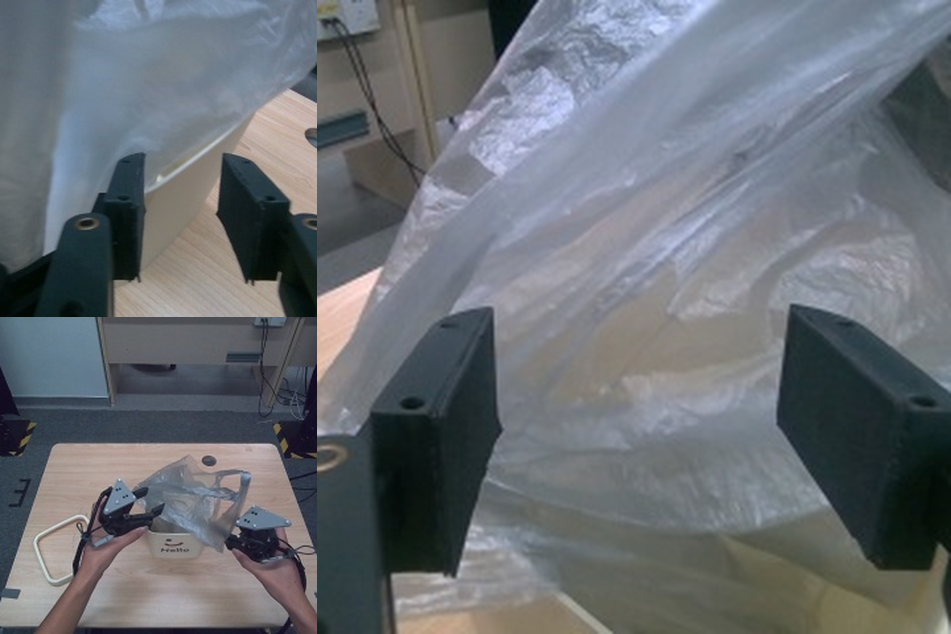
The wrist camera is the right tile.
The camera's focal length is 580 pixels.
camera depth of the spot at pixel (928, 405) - 3 inches.
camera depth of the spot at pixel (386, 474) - 3 inches.
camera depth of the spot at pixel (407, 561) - 3 inches.
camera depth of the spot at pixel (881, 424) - 3 inches.
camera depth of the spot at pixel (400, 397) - 3 inches.
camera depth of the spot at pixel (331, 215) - 70 inches.
